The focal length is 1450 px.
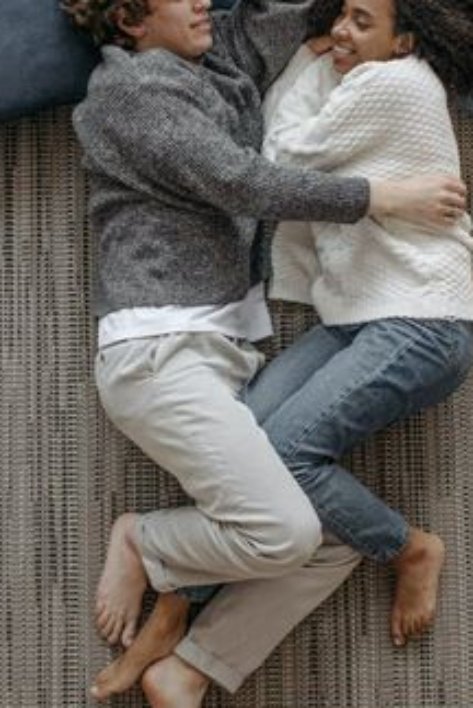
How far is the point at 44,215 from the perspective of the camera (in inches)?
80.7

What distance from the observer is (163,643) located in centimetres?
202

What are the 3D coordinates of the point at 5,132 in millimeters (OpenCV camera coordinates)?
(-330, -316, 2047)

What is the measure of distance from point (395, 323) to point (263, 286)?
0.21m

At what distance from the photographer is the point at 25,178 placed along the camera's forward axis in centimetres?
205

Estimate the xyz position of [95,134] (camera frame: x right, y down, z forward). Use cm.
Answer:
(-19, -29, 189)

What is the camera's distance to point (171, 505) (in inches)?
80.6

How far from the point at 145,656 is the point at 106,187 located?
2.12ft

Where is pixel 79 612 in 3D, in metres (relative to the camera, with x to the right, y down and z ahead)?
(-0.22, 0.36, 2.03)

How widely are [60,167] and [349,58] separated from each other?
44cm

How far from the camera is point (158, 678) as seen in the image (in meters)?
2.01

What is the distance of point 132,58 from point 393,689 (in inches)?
37.1

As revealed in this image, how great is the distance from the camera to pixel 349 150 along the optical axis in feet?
6.33

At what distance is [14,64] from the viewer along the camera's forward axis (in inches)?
75.6

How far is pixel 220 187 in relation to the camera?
185 cm

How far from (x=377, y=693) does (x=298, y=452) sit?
0.39m

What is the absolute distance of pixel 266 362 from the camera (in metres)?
2.07

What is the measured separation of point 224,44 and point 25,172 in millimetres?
337
